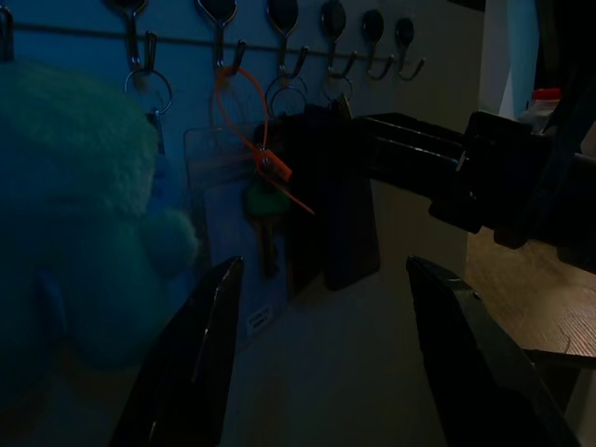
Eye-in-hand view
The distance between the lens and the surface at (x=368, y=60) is 26.2 centimeters.
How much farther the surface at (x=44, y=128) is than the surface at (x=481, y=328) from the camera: 2.0 centimeters.
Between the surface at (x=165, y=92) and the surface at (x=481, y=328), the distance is 14.5 centimeters.
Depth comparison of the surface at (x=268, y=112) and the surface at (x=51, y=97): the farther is the surface at (x=268, y=112).
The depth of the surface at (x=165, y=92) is 15.8 centimeters.
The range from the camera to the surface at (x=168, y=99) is 16.0 centimeters.
